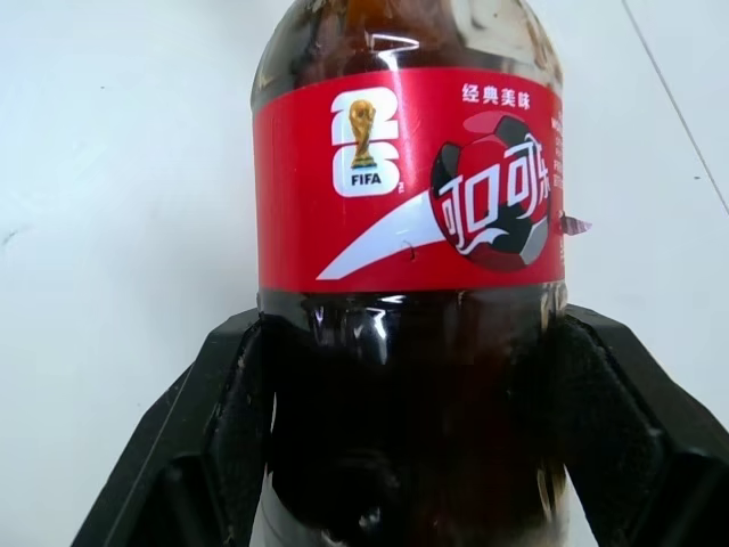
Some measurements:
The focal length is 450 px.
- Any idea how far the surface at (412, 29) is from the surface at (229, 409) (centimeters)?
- About 6.6 centimeters.
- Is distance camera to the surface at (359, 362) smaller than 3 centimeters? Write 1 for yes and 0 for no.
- 0
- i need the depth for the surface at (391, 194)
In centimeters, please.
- About 6.9 centimeters.
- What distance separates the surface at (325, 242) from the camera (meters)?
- About 0.072 meters.
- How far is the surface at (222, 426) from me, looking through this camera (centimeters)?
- About 6.3 centimeters.
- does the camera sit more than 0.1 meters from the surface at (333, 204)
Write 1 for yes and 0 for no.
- 0
